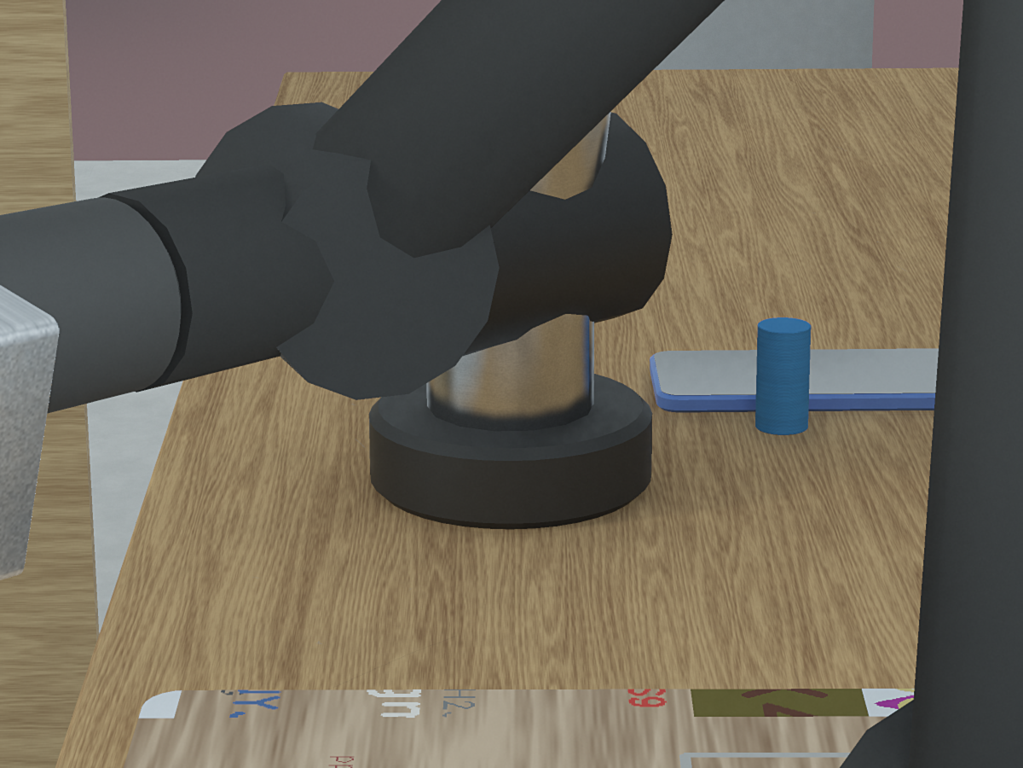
Along the viewing direction, how far away is the surface at <956, 73>? Answer in a sentence.
Answer: By my estimate, the surface at <956, 73> is 2.02 m from the camera.
Tell me whether the surface at <276, 240> is closer to the camera than the phone at <828, 381>. (Y/N)
Answer: Y
How far is the surface at <605, 473> to the cylinder at <783, 375>? Answer in a sentence.
Answer: A straight line from the surface at <605, 473> to the cylinder at <783, 375> would be 0.13 m long.
Tell me the distance from the viewpoint to the surface at <766, 339>. Tell me briefly.
Answer: The depth of the surface at <766, 339> is 1.27 m.
So how far away from us is the cylinder at <783, 375> in this picture? Tell me briefly.
Answer: The depth of the cylinder at <783, 375> is 1.27 m.
Which has the lower depth value, the surface at <715, 316> or the surface at <612, 254>? Answer in a sentence.
Answer: Out of the surface at <715, 316> and the surface at <612, 254>, closest to the camera is the surface at <612, 254>.
